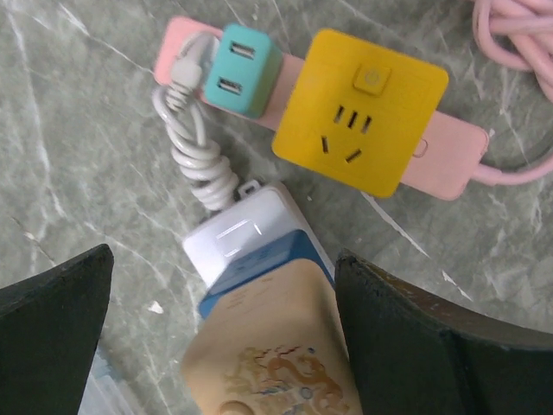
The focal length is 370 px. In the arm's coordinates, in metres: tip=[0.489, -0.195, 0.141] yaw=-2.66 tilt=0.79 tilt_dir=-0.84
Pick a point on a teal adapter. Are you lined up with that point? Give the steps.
Teal adapter: pixel (248, 60)
Going straight down, the gripper lands at: (264, 219)
Error right in the image ≈ 0.000 m
Error up in the image ≈ 0.086 m
Image right, in the arm's axes = (cos(yaw), sin(yaw)) = (cos(-2.66), sin(-2.66)) = (-0.886, -0.463)
Image up, in the arm's axes = (-sin(yaw), cos(yaw)) = (0.463, -0.886)
Move = error right × image right + error up × image up = 0.000 × (-0.886, -0.463) + 0.086 × (0.463, -0.886) = (0.040, -0.076) m
Target = tip + move = (0.489, -0.195) + (0.040, -0.076) = (0.529, -0.271) m
Length of the move = √(0.040² + (-0.076)²) = 0.086 m
Lined up (within 0.02 m)? 0.086 ≥ 0.02, so no
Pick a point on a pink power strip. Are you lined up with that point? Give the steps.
Pink power strip: pixel (454, 142)
Going straight down, the gripper lands at: (264, 219)
Error right in the image ≈ 0.107 m
Error up in the image ≈ 0.049 m
Image right, in the arm's axes = (cos(yaw), sin(yaw)) = (cos(-2.66), sin(-2.66)) = (-0.886, -0.463)
Image up, in the arm's axes = (-sin(yaw), cos(yaw)) = (0.463, -0.886)
Move = error right × image right + error up × image up = 0.107 × (-0.886, -0.463) + 0.049 × (0.463, -0.886) = (-0.072, -0.093) m
Target = tip + move = (0.489, -0.195) + (-0.072, -0.093) = (0.417, -0.288) m
Length of the move = √((-0.072)² + (-0.093)²) = 0.118 m
Lined up (within 0.02 m)? 0.118 ≥ 0.02, so no
